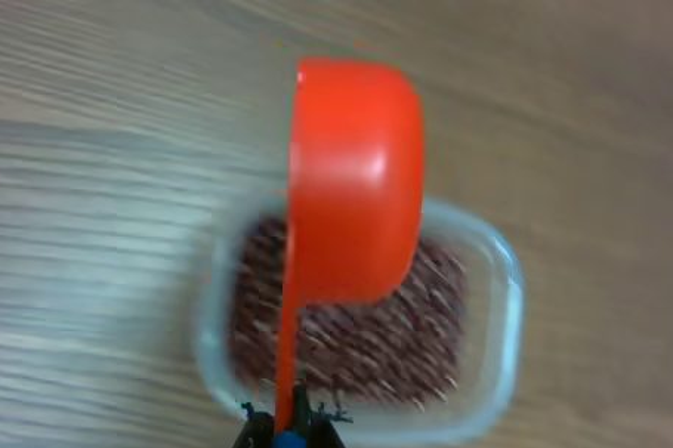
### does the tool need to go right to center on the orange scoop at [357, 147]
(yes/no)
yes

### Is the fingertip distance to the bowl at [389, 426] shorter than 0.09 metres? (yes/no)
no

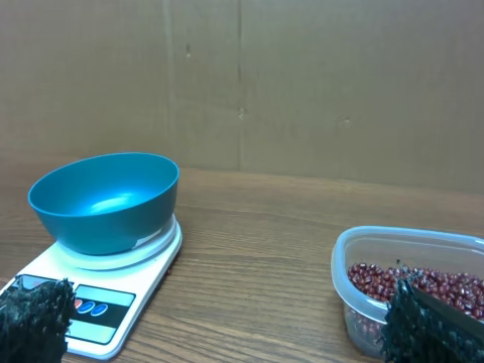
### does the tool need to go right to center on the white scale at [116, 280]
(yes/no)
no

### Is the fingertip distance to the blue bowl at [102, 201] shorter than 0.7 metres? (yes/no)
yes

